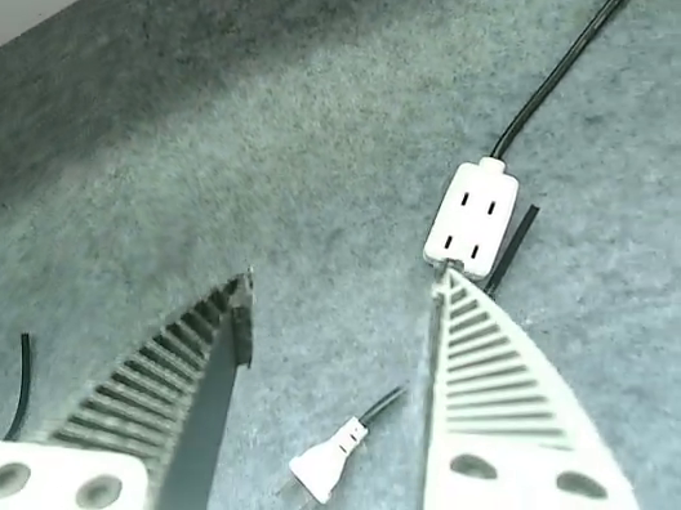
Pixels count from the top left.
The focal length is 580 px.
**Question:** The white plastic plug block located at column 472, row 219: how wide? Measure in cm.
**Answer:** In reality, the white plastic plug block located at column 472, row 219 is 3.0 centimeters wide.

